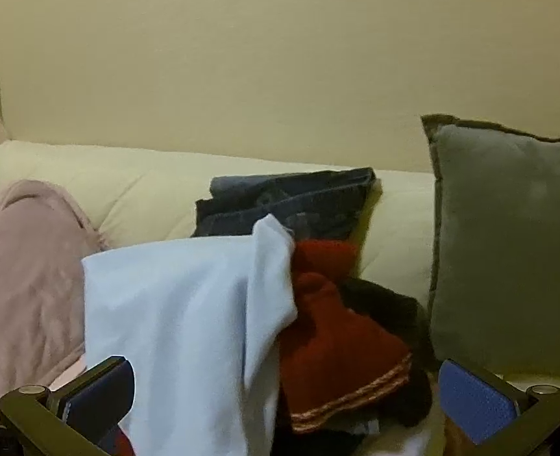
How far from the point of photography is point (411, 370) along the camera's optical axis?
0.65 m

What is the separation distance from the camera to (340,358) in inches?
22.52

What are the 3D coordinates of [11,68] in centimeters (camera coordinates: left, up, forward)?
(91.1, 54.9, 140.5)

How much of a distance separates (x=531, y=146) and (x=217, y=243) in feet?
1.47

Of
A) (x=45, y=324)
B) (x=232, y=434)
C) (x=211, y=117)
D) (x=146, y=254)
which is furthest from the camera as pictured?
(x=211, y=117)

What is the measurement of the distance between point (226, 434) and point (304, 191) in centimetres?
44.7

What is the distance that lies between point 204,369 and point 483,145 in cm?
46.5

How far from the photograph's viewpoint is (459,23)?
30.71 inches

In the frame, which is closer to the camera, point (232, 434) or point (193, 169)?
point (232, 434)

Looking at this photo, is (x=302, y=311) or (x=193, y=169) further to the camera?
(x=193, y=169)

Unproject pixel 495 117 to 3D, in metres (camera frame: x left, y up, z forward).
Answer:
(-0.398, 0.204, 0.816)

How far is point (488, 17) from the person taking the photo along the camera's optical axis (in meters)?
0.75

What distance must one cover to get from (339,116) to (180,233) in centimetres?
40.1

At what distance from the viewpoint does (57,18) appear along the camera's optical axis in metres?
1.22

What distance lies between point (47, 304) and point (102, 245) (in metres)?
0.23

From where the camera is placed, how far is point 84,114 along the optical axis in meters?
1.30

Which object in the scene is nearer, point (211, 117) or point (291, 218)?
point (291, 218)

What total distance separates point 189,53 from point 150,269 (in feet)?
2.06

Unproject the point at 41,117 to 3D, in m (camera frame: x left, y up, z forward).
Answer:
(0.770, 0.362, 1.405)

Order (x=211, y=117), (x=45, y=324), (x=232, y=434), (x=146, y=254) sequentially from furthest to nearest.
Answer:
(x=211, y=117) > (x=45, y=324) > (x=146, y=254) > (x=232, y=434)

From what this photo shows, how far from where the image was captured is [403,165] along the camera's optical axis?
0.92 m

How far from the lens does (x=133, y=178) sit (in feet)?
3.51

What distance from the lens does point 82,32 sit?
1.19m
